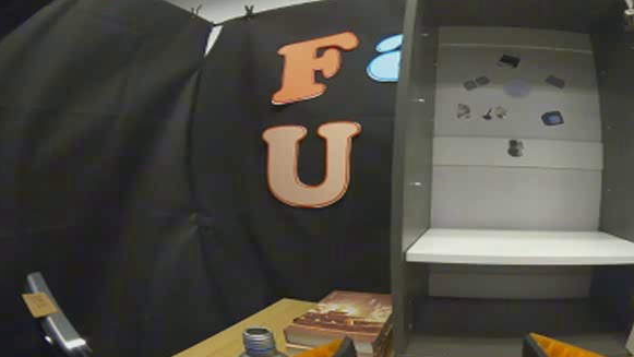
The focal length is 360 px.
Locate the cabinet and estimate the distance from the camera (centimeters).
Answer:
(519, 166), 63.9 centimeters

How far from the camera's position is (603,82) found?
53.0 cm

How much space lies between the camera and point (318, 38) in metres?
1.08

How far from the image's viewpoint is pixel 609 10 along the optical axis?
1.445ft

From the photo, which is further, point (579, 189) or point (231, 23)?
point (231, 23)

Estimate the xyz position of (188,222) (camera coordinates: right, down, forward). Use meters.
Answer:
(-0.453, 0.153, 1.138)

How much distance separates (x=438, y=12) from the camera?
0.66m

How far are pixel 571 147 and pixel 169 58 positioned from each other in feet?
4.16

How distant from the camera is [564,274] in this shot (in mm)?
603

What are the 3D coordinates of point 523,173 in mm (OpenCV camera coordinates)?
(426, -20, 634)

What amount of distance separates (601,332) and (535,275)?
0.25m

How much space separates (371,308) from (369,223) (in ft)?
0.92

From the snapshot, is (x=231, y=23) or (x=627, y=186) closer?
(x=627, y=186)

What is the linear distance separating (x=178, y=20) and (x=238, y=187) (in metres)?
0.77

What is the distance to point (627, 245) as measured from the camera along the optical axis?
1.239 feet

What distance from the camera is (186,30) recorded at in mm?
1162

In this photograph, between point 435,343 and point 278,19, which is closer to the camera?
point 435,343

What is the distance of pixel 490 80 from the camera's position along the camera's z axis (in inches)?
27.02
